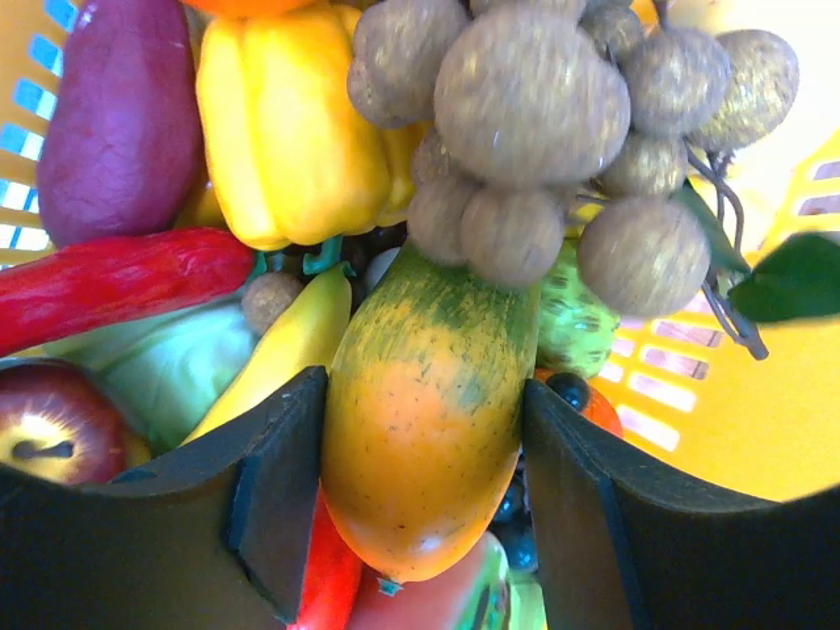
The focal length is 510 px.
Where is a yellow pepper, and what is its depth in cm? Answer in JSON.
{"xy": [295, 131], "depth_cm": 15.3}
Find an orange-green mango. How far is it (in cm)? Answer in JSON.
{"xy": [427, 420], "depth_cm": 11.2}
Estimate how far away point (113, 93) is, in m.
0.159
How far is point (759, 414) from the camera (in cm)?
18.9
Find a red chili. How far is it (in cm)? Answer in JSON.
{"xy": [120, 281], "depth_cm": 16.4}
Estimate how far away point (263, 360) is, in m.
0.185
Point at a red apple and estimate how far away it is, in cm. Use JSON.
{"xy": [53, 425], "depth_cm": 14.9}
